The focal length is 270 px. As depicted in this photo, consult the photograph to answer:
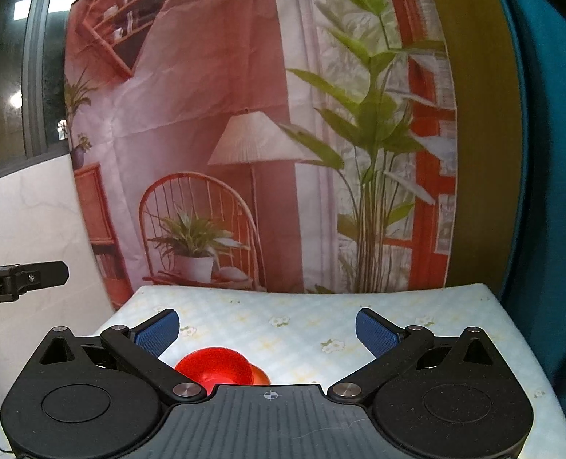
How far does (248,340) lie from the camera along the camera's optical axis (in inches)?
20.10

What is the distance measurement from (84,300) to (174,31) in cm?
116.6

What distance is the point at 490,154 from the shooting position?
20.62 inches

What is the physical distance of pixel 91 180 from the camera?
2.618 feet

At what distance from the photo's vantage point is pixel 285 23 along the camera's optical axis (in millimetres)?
516

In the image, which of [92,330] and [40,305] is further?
[92,330]

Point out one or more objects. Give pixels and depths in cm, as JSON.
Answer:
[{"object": "orange plate", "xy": [261, 377], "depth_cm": 36.1}, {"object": "tablecloth", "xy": [316, 319], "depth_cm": 55.4}]

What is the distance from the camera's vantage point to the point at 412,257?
63.1 cm

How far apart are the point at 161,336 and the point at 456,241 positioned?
70.2 cm

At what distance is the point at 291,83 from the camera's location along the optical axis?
56.9 centimetres

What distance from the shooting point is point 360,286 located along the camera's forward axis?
700 mm

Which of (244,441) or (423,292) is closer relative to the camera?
(244,441)

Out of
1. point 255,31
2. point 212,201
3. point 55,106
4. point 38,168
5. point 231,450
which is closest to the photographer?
point 231,450

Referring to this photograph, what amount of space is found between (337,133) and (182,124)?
0.402 metres

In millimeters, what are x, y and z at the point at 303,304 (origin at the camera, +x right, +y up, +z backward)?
(48, -174, -618)

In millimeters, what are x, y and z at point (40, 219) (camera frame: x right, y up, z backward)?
(-1011, 62, -804)

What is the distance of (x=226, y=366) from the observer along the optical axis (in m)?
0.376

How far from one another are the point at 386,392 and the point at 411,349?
0.025 meters
